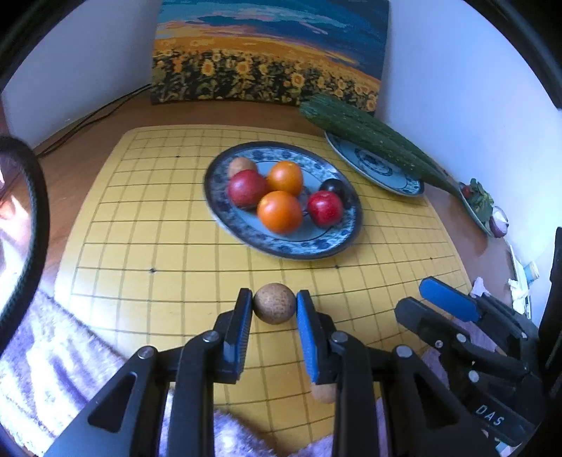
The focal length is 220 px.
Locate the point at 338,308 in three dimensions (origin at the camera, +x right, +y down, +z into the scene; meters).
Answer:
(0.050, 0.051, 0.149)

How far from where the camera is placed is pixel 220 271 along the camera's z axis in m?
0.146

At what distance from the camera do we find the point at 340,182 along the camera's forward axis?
0.188 meters

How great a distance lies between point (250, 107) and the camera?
0.325 meters

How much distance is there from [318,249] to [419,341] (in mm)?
130

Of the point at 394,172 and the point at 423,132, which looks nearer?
the point at 394,172

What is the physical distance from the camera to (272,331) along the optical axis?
0.427 ft

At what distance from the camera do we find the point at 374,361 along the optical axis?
0.218 feet

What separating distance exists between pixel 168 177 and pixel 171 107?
19.9 centimetres

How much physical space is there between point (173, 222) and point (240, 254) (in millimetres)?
61

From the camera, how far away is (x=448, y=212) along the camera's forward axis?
11.44 inches

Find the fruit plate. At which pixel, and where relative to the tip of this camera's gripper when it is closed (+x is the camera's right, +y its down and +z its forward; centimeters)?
(245,225), offset (-2.0, -4.6, 3.6)

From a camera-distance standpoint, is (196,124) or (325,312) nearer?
(325,312)

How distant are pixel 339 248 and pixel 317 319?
83 millimetres

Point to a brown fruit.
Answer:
(274, 303)

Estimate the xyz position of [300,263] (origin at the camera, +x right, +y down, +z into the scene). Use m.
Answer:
(0.022, 0.019, 0.164)

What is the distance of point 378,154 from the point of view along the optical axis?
0.859 ft

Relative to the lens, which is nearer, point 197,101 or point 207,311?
point 207,311

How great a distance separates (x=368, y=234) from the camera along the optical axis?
20.0cm
